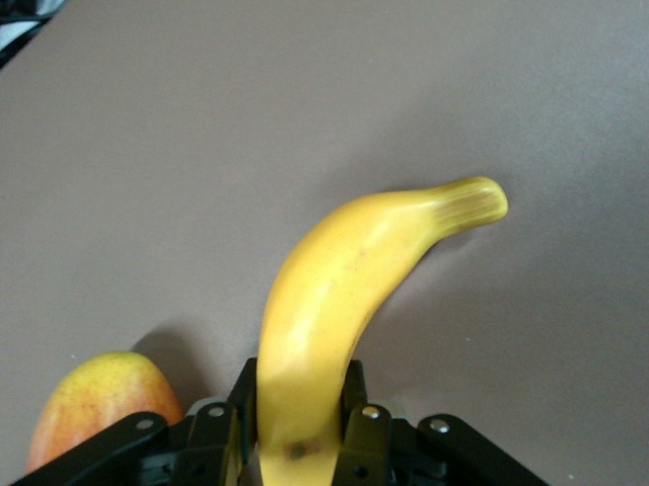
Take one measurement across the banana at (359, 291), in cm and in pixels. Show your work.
True size ≈ 10.4 cm
Endpoints: (260, 445), (426, 190)
Size in the image = sqrt((426 - 260)^2 + (445 - 190)^2) = 304 px
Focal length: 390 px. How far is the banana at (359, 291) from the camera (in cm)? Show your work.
Depth = focal length * true size / size in the image = 390 * 10.4 / 304 = 13.3 cm
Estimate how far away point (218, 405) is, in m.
0.120
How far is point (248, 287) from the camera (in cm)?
17.6
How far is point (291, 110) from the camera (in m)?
0.174
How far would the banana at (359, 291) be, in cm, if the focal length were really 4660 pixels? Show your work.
Depth = focal length * true size / size in the image = 4660 * 10.4 / 304 = 159.4 cm
